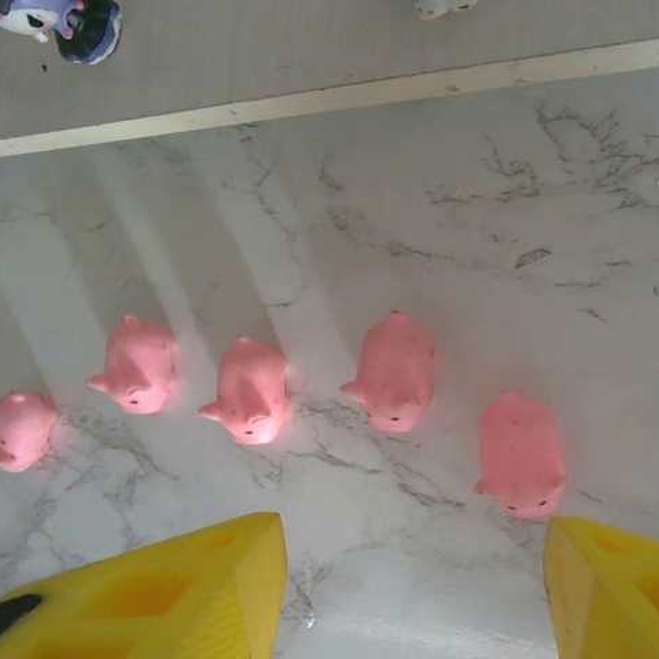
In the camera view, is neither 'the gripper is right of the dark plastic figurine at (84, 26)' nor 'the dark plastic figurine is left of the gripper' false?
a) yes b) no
a) yes

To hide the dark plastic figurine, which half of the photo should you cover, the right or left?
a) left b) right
a) left

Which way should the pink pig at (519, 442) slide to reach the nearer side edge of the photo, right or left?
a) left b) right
b) right

